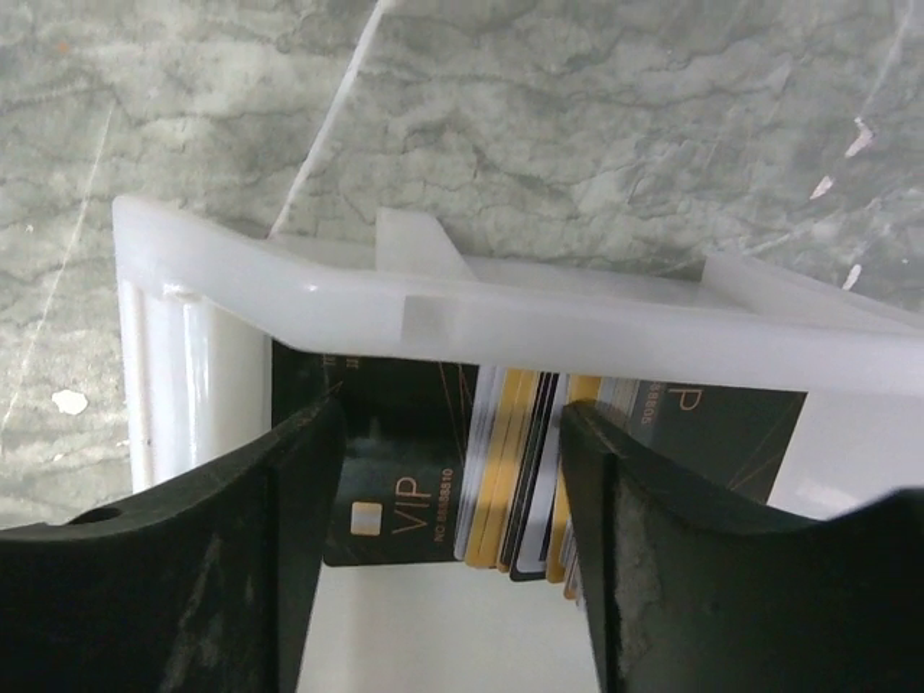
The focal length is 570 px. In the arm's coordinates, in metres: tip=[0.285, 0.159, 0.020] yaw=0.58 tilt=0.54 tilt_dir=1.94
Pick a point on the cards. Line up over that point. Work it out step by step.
Cards: at (506, 484)
Where the gripper would land: (461, 406)
Error right in the image: about 0.012 m
Error up in the image: about -0.022 m
Image right, in the arm's axes = (cos(yaw), sin(yaw)) = (cos(0.58), sin(0.58)) = (0.836, 0.548)
Image up, in the arm's axes = (-sin(yaw), cos(yaw)) = (-0.548, 0.836)
Move = error right * image right + error up * image up = 0.012 * (0.836, 0.548) + (-0.022) * (-0.548, 0.836) = (0.022, -0.012) m
Goal = tip + move = (0.285, 0.159) + (0.022, -0.012) = (0.307, 0.147) m
Length of the move = sqrt(0.022^2 + (-0.012)^2) = 0.025 m
Lined up to begin with (within 0.02 m)? 0.025 >= 0.02, so no
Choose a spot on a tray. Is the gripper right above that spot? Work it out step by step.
Tray: at (477, 311)
Where the gripper would land: (461, 406)
Error right in the image: about -0.005 m (measured in the arm's xy plane; from this camera angle, the point appears right of the landing spot)
Error up in the image: about 0.046 m
Image right, in the arm's axes = (cos(yaw), sin(yaw)) = (cos(0.58), sin(0.58)) = (0.836, 0.548)
Image up, in the arm's axes = (-sin(yaw), cos(yaw)) = (-0.548, 0.836)
Move = error right * image right + error up * image up = -0.005 * (0.836, 0.548) + 0.046 * (-0.548, 0.836) = (-0.029, 0.036) m
Goal = tip + move = (0.285, 0.159) + (-0.029, 0.036) = (0.256, 0.195) m
Length of the move = sqrt((-0.029)^2 + 0.036^2) = 0.046 m
Lined up (within 0.02 m)? 0.046 >= 0.02, so no
